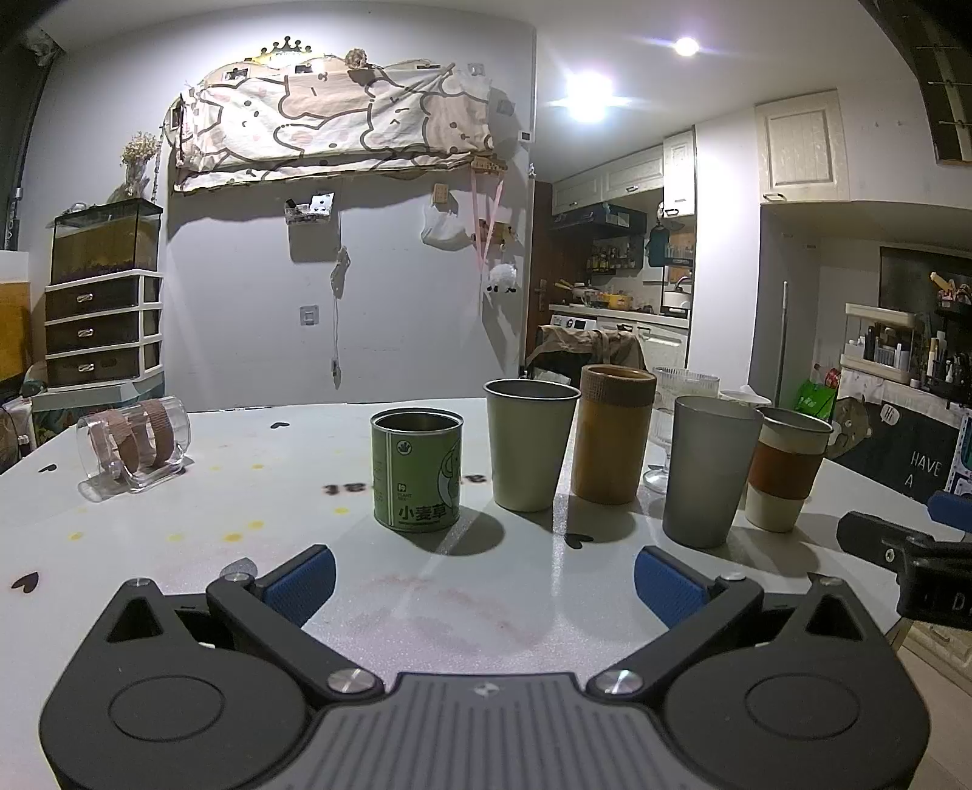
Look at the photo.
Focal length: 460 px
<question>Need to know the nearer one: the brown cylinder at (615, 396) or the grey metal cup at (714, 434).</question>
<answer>The grey metal cup</answer>
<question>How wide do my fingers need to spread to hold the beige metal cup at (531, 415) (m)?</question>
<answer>0.066 metres</answer>
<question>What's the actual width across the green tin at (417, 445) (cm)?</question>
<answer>7.0 centimetres</answer>
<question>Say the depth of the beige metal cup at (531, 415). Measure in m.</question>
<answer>0.367 metres</answer>
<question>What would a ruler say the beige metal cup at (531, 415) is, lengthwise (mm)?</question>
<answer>127 millimetres</answer>
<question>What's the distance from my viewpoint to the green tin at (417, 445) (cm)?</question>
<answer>33.7 centimetres</answer>
